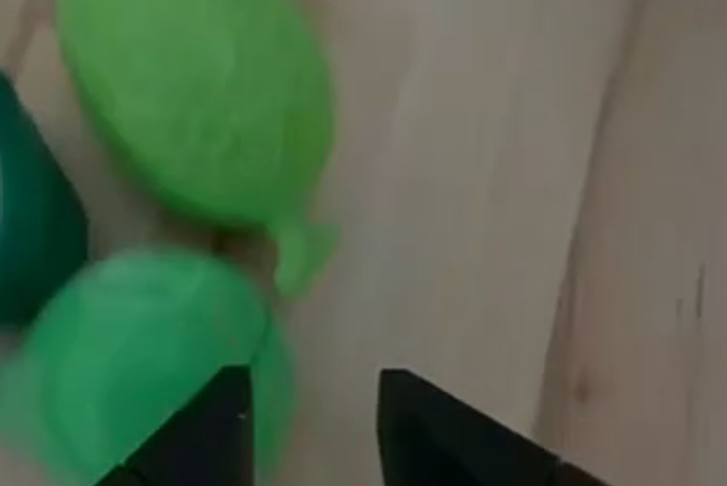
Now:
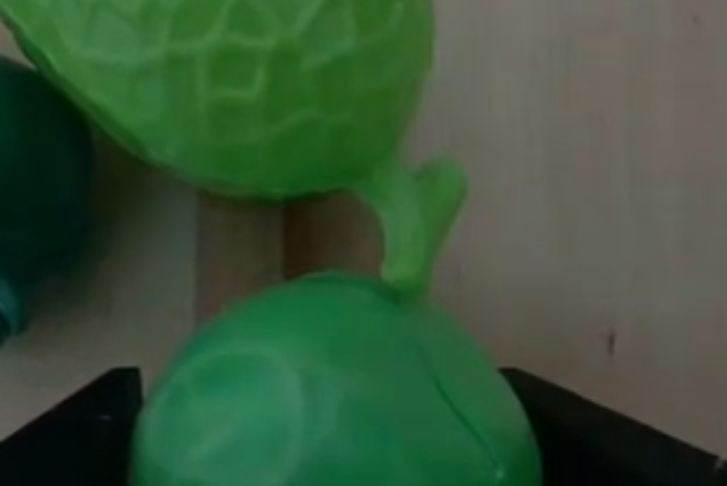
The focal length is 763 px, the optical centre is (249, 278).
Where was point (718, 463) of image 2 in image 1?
on the gripper
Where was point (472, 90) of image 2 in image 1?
[357, 196]
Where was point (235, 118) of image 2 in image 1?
[203, 162]
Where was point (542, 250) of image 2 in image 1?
[376, 310]
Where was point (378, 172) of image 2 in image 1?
[278, 219]
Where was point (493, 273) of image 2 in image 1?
[341, 317]
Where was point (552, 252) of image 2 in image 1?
[381, 313]
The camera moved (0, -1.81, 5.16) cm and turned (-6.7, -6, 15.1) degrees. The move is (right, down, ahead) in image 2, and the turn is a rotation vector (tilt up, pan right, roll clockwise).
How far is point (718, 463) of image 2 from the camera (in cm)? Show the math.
Match in image 1: it moves with the camera, so can't triangulate
Depth ≈ 7.5 cm
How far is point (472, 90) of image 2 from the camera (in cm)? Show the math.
Match in image 1: (357, 196)
Lens distortion: small
With the camera's turn undone = (357, 196) rotated by (6.7, 6, -15.1) degrees = (404, 65)
Shift in x = 404 − 472 = -68 px
Pixels from centre = 404 − 249 = 155 px
Depth = (focal length × move right − pixels from centre × move ahead) ÷ shift = (763 × 0 − 155 × 5.16) ÷ (-68) = (0 − 799.8) ÷ (-68) = -799.8 ÷ (-68) = 11.8 cm
